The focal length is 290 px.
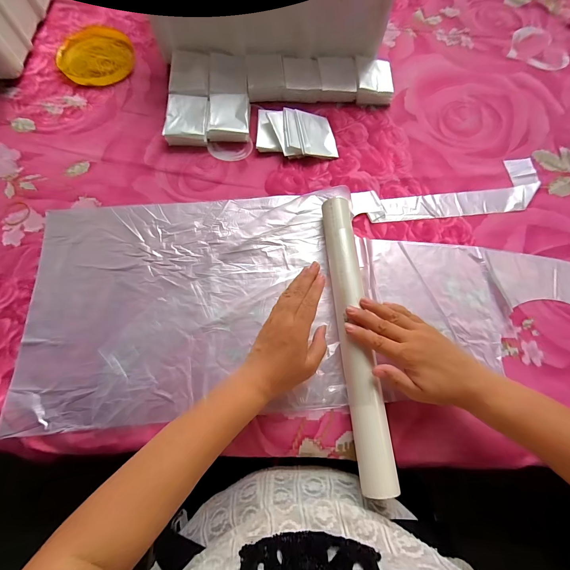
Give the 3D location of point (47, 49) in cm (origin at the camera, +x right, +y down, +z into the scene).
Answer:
(-42.6, -42.3, 52.2)

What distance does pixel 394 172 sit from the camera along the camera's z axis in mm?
470

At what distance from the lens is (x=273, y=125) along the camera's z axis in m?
0.47

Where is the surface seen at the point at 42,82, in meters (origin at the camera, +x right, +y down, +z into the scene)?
(-0.416, -0.348, 0.500)

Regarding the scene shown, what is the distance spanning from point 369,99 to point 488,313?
1.320 feet

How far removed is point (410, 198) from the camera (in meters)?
0.46

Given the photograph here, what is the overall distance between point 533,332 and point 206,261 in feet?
1.49

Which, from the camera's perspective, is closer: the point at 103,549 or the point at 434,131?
the point at 103,549

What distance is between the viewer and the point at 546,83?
0.53 meters

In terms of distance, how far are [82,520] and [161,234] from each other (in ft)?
1.07

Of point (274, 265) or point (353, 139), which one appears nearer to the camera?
point (274, 265)

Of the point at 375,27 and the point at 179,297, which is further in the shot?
the point at 375,27

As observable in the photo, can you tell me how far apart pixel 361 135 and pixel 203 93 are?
0.896 ft

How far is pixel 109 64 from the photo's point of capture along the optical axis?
0.52 metres

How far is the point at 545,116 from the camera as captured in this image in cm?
50.4

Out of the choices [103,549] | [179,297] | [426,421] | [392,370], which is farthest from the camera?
[179,297]

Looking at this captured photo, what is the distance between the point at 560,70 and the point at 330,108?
1.474ft

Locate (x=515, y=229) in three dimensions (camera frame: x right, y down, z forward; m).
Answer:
(0.346, -0.083, 0.437)

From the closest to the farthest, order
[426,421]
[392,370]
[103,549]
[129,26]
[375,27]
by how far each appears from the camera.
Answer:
[103,549]
[392,370]
[426,421]
[375,27]
[129,26]

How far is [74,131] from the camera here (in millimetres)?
477

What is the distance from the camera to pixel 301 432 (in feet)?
1.14

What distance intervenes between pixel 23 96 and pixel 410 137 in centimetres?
65.8

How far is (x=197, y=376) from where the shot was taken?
362mm
